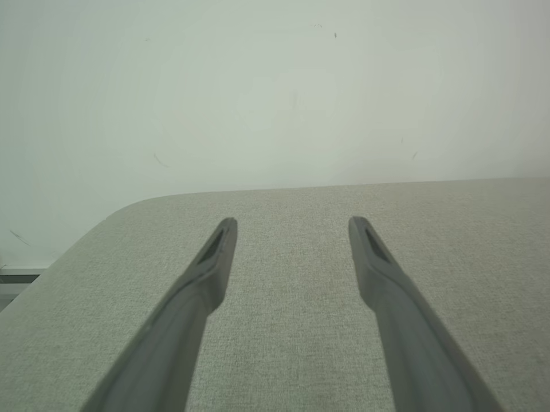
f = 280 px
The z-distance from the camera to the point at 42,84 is 0.631 m.
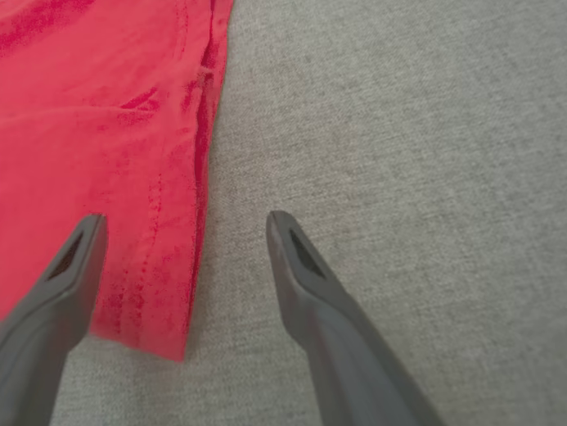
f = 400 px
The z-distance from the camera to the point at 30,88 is 0.179 m.
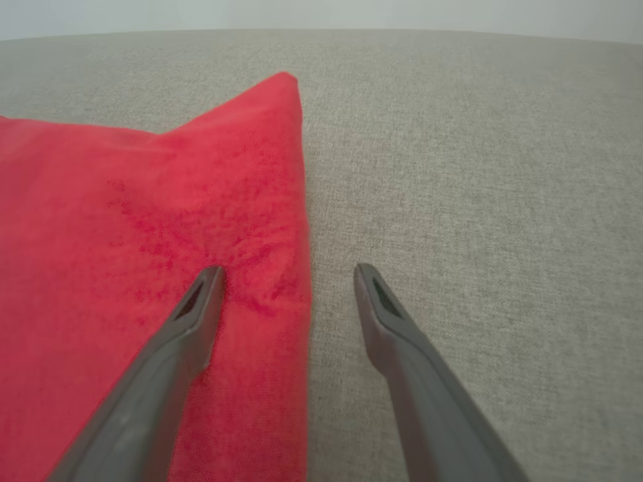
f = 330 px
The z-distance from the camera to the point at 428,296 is 0.124 m.
